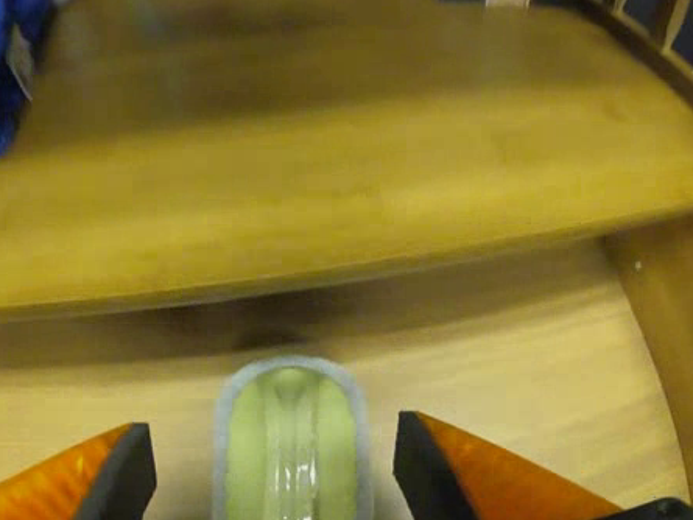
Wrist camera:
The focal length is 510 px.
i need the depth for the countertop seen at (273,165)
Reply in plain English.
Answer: Approximately 19.9 centimeters.
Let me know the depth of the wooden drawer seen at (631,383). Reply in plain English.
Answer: Around 27.5 centimeters.
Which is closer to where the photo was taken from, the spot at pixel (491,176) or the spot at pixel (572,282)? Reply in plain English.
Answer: It's the spot at pixel (491,176).
